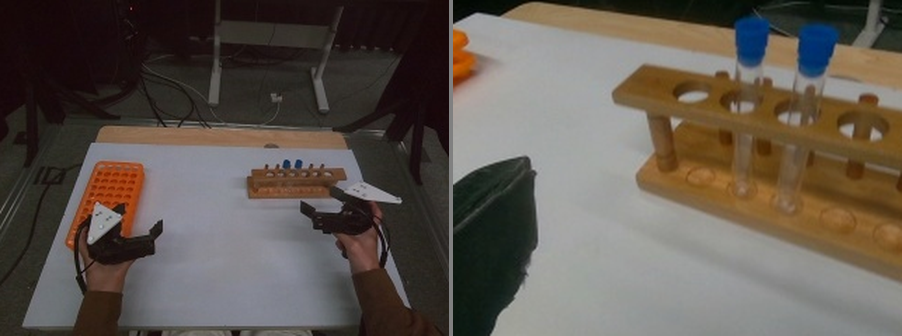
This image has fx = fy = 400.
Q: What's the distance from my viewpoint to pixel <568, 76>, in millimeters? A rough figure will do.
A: About 428 millimeters
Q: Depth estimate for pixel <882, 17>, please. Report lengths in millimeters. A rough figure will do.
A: About 1655 millimeters
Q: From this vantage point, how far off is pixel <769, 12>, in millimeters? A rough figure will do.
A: About 1898 millimeters
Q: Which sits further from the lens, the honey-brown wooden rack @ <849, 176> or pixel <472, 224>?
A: The honey-brown wooden rack @ <849, 176>
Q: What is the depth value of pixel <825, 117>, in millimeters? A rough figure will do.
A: About 190 millimeters
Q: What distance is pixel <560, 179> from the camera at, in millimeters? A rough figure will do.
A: About 313 millimeters
